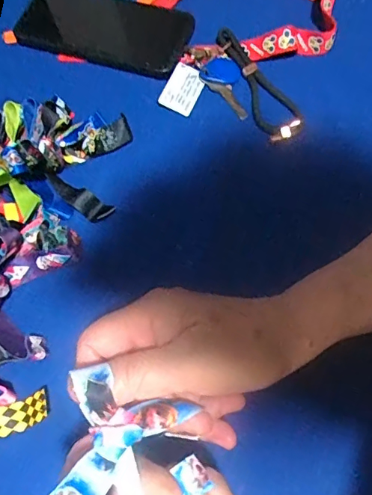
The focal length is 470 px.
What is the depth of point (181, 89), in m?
0.42
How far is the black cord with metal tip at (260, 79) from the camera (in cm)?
41.9
